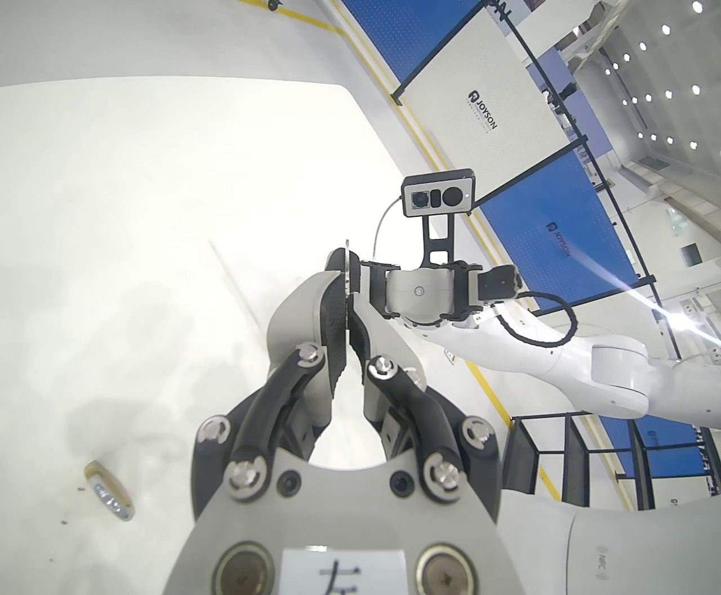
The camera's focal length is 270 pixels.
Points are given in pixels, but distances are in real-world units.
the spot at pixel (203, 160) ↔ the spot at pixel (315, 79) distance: 2.095 meters.
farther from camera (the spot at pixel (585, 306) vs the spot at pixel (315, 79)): The spot at pixel (585, 306).
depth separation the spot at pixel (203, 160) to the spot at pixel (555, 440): 2.271 meters.
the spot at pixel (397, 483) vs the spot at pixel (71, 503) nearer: The spot at pixel (397, 483).
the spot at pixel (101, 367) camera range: 0.209 meters.
